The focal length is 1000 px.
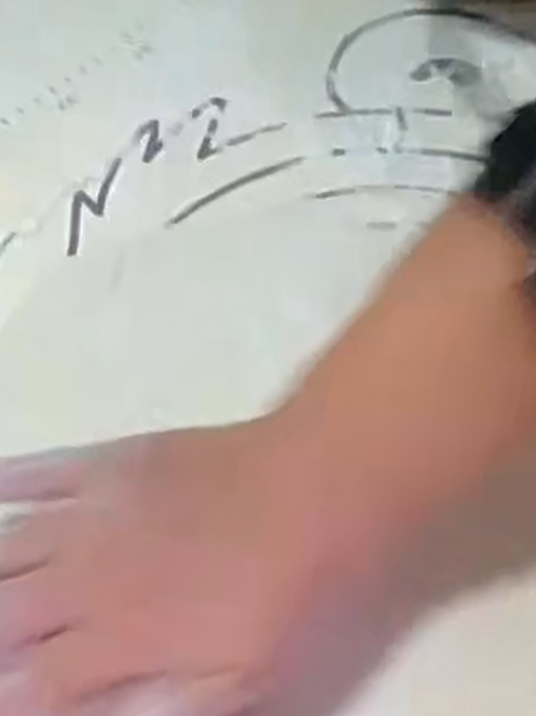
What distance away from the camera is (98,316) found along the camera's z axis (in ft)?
1.28

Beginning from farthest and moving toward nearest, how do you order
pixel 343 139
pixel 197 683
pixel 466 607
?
pixel 343 139 > pixel 466 607 > pixel 197 683

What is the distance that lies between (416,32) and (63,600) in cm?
30.4

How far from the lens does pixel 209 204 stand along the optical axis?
1.363ft

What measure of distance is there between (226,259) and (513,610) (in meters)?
0.17

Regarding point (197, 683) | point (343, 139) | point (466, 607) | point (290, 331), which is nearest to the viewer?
point (197, 683)

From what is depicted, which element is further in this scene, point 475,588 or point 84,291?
point 84,291

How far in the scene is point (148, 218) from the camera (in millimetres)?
411

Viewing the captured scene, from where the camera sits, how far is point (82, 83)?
454 mm

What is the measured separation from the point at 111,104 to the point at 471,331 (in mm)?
222

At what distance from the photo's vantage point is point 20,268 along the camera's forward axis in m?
0.40

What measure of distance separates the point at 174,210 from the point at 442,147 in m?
0.12

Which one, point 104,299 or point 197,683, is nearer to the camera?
point 197,683

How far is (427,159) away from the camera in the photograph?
0.43m

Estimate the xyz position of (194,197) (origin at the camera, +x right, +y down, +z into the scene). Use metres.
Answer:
(-0.031, -0.065, 0.416)

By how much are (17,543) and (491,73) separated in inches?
11.44

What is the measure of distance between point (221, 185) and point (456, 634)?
0.658ft

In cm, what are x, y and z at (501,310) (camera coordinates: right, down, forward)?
(6.6, -1.3, 29.4)

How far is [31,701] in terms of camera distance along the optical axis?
0.29m

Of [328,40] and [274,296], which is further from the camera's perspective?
[328,40]

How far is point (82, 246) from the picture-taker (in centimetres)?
40.6

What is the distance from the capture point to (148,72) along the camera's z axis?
17.96 inches

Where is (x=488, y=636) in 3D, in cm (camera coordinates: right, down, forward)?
(7.4, 9.4, 34.0)
